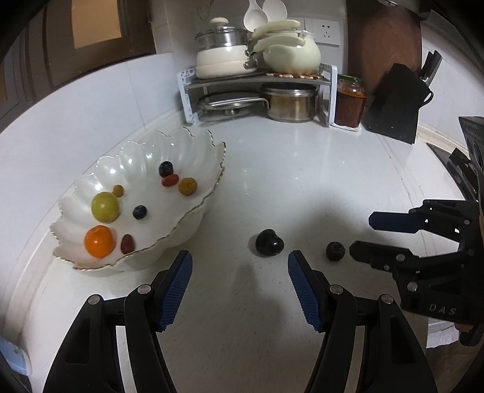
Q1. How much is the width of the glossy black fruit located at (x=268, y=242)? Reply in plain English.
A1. Something like 26 millimeters.

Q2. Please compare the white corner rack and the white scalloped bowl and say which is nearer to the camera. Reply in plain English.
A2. That would be the white scalloped bowl.

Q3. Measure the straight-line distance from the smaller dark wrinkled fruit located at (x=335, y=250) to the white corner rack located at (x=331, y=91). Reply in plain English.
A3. Straight line: 370 millimeters.

